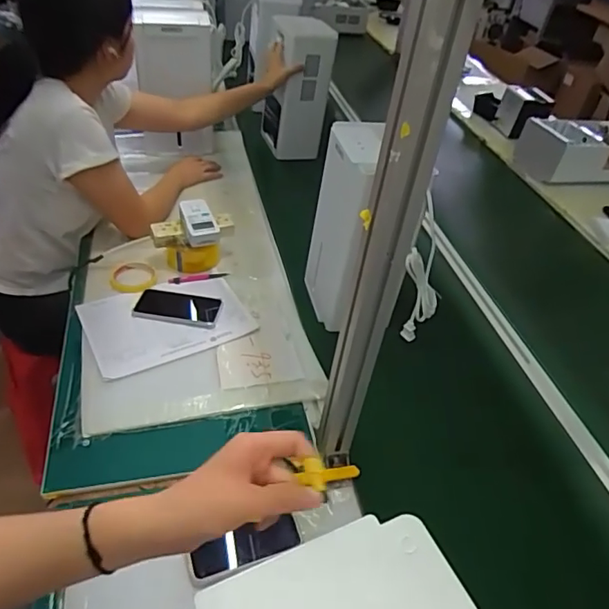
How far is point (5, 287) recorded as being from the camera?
1157 millimetres

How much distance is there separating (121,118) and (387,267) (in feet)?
3.18

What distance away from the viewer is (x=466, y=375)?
3.183 feet

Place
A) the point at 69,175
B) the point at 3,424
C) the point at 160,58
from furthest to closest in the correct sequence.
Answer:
the point at 3,424 > the point at 160,58 > the point at 69,175

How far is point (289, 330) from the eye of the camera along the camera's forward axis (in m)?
1.00

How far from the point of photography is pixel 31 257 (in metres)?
1.13

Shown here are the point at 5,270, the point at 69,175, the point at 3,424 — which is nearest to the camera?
the point at 69,175

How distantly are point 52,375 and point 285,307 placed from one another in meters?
0.69

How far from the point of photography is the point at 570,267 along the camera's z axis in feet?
4.35

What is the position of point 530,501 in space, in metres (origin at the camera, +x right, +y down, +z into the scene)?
(0.354, 0.308, 0.835)

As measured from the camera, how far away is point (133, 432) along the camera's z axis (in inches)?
32.29

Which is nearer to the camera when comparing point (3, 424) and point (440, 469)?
point (440, 469)

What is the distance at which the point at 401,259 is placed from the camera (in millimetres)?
565

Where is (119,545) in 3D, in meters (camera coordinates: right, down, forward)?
(-0.129, 0.167, 0.367)

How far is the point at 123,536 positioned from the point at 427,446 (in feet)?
2.07

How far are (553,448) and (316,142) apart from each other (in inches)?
42.58

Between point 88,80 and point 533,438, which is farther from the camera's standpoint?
point 88,80

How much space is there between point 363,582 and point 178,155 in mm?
1385

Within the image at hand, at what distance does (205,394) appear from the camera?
88.8 cm

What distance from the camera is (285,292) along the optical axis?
3.634ft

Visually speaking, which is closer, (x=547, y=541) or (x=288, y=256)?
(x=547, y=541)

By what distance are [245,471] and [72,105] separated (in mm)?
876

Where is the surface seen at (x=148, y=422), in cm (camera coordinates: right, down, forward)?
(-24.7, 18.7, 83.1)
